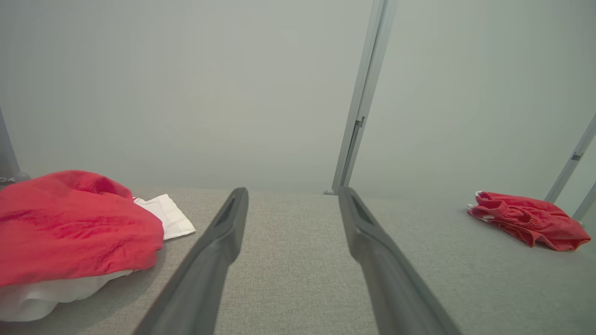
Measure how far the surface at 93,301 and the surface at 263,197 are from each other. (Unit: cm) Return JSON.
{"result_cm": 28}

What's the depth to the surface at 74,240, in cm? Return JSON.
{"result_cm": 18}

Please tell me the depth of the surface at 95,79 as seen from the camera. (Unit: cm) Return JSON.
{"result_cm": 57}

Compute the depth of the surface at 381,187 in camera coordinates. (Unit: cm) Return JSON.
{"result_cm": 85}

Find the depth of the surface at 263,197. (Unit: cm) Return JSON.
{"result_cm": 44}

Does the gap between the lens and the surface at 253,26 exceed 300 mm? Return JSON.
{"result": true}

